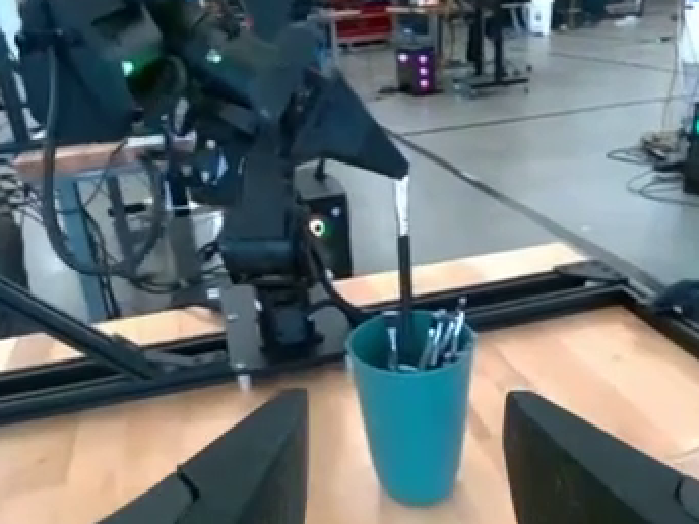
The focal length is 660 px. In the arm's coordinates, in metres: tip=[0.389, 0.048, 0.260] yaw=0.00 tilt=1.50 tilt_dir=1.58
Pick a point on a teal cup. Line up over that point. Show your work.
Teal cup: pixel (413, 411)
Going straight down, the gripper lands: below the picture
Gap right in the picture ≈ 0.008 m
Gap up in the picture ≈ 0.268 m
Picture right, in the arm's axes = (cos(yaw), sin(yaw)) = (cos(0.00), sin(0.00)) = (1.000, 0.000)
Picture up, in the arm's axes = (-sin(yaw), cos(yaw)) = (0.000, 1.000)
Move = gap right * picture right + gap up * picture up = 0.008 * (1.000, 0.000) + 0.268 * (0.000, 1.000) = (0.008, 0.268) m
New position = tip + move = (0.389, 0.048) + (0.008, 0.268) = (0.397, 0.316) m
Length of the move = sqrt(0.008^2 + 0.268^2) = 0.268 m
Lined up before moving (within 0.02 m)? 0.268 >= 0.02, so no
